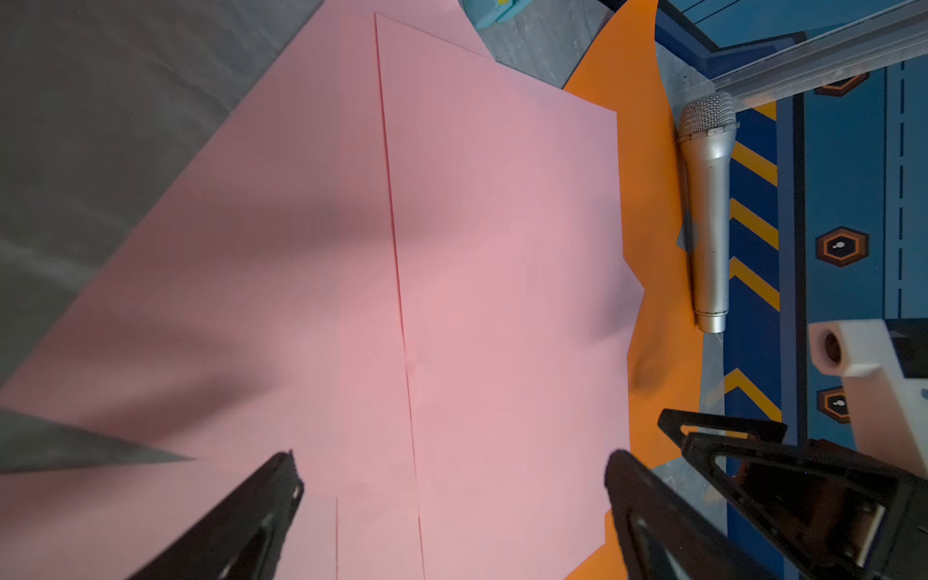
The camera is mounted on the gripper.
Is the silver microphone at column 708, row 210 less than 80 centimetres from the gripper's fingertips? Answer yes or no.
Yes.

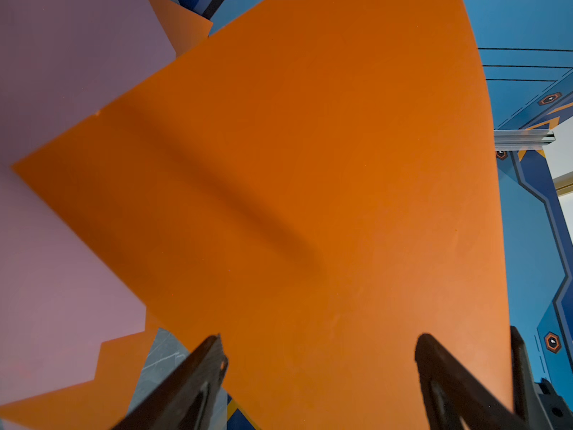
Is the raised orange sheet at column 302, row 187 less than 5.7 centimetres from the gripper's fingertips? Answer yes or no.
No.

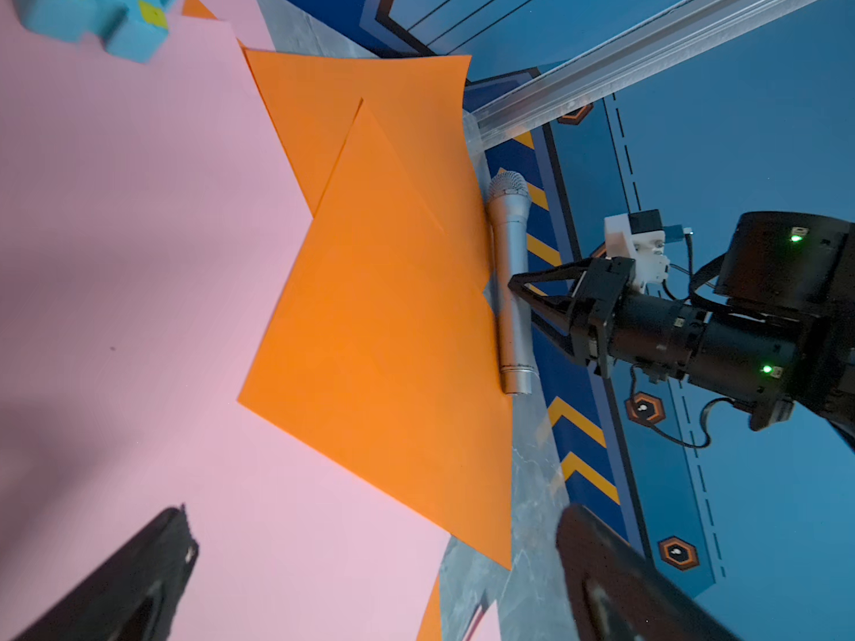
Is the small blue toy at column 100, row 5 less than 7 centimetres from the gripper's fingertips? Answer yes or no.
No.

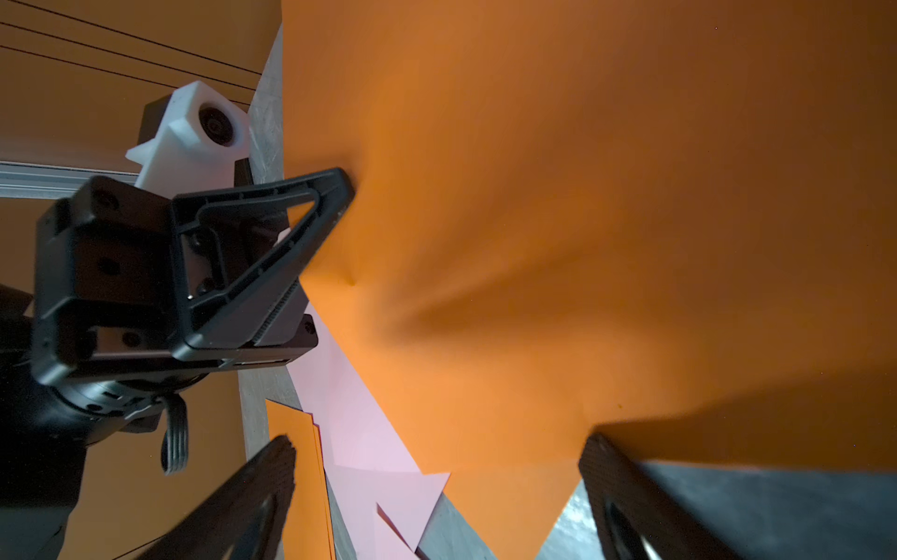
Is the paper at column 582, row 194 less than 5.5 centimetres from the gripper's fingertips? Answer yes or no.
No.

